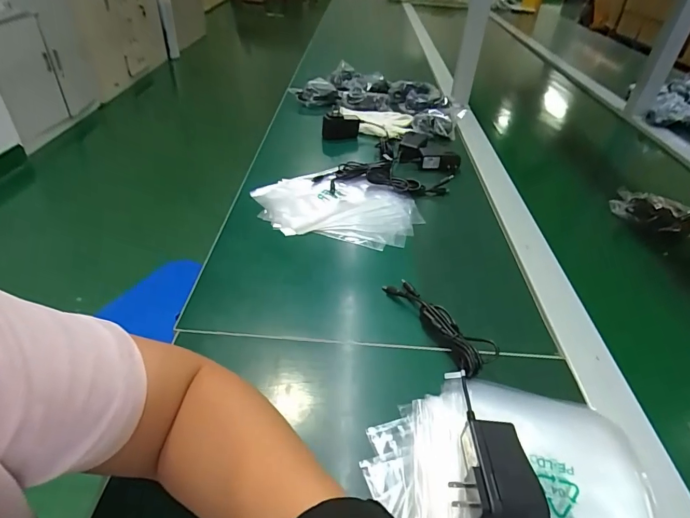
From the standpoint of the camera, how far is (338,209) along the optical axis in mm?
617

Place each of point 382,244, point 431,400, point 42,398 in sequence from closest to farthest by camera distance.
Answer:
point 42,398 → point 431,400 → point 382,244

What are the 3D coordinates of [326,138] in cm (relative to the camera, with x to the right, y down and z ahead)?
(-3.6, -23.7, 81.6)

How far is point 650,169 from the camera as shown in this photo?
41.25 inches

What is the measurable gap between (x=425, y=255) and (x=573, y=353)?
0.672ft

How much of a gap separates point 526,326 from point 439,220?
22.1 cm

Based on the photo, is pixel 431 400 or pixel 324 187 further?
pixel 324 187

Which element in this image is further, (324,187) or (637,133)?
(637,133)

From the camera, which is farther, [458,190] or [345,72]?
[345,72]

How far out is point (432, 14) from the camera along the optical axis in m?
2.319

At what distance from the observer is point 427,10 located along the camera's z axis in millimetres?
2332

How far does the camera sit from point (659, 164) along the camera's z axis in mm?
1031

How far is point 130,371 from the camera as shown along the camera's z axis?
0.239 metres

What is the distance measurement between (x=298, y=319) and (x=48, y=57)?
2489 mm

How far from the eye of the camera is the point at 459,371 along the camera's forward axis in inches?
15.05

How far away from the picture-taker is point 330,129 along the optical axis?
31.61 inches

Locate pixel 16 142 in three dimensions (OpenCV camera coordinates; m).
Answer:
(-1.525, -0.538, 1.928)

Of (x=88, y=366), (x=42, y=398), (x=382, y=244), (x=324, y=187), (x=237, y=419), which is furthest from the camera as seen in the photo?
(x=324, y=187)

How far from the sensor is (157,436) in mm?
270

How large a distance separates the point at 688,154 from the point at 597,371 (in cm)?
85.8

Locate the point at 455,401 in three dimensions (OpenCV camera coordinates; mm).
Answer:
(98, 126, 368)

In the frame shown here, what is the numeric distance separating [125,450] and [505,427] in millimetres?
269

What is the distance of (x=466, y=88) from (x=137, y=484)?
102.9 centimetres
